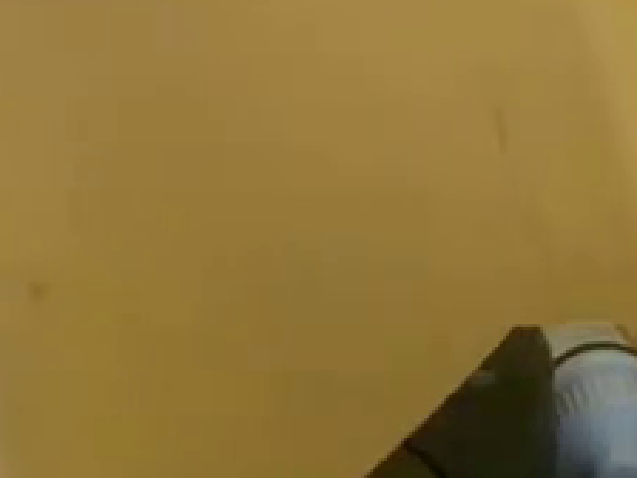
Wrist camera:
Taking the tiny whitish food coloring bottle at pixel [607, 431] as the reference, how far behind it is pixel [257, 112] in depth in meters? 0.061
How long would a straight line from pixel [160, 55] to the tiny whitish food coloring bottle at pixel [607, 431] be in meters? 0.094
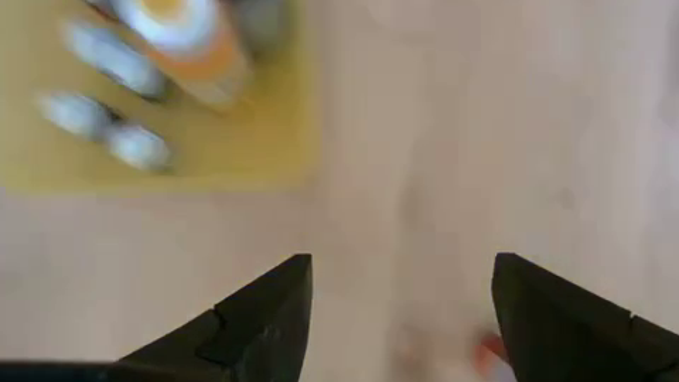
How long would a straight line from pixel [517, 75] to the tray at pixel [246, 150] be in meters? 0.155
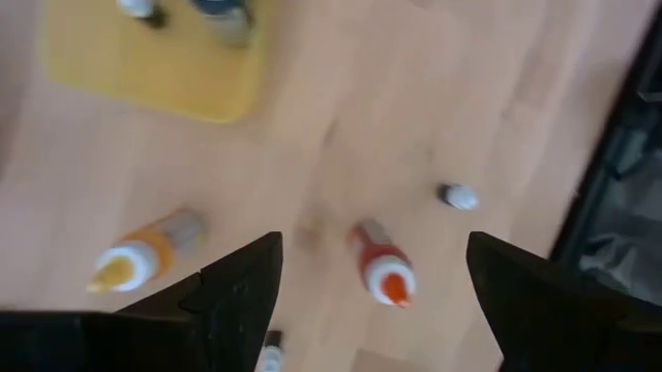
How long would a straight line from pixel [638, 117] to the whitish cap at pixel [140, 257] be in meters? 0.417
